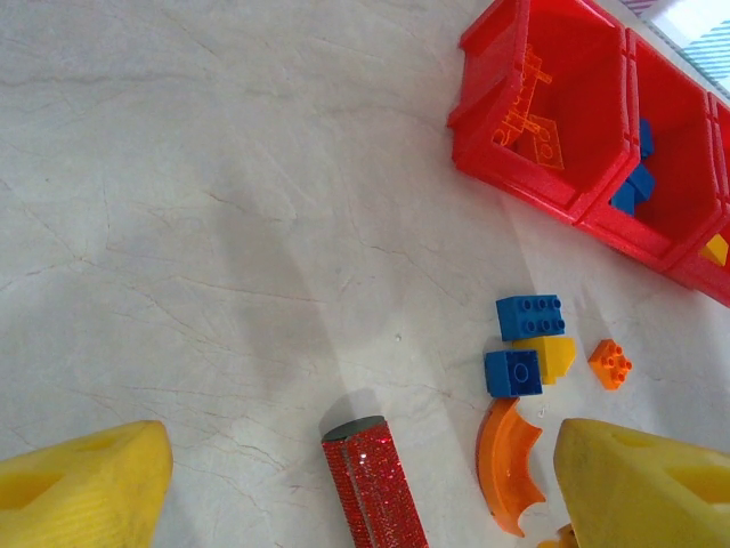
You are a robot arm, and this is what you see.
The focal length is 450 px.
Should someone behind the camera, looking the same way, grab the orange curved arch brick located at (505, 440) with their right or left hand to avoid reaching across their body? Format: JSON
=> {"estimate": "right"}
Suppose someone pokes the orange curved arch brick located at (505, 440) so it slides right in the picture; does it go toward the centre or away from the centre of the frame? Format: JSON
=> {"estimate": "away from the centre"}
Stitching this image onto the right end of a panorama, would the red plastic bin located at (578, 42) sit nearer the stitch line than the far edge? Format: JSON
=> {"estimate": "no"}
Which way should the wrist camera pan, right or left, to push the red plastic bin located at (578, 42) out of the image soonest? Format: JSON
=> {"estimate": "left"}
